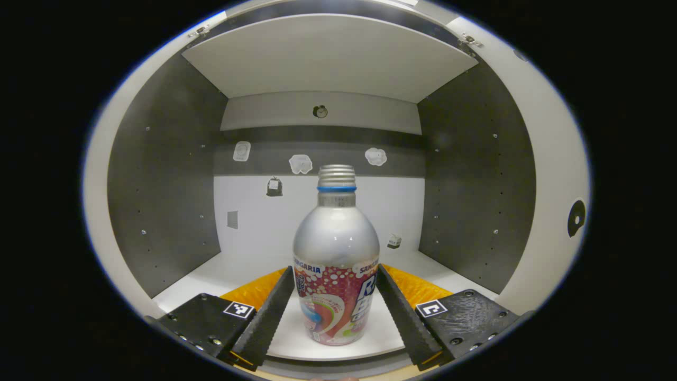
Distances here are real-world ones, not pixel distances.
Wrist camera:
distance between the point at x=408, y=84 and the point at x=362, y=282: 394 mm
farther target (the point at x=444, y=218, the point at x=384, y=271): The point at x=444, y=218
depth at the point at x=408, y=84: 265 mm
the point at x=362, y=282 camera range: 94 mm
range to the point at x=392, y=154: 342 mm
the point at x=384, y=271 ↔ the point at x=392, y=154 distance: 285 mm
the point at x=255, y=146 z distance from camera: 300 mm
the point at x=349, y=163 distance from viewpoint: 332 mm
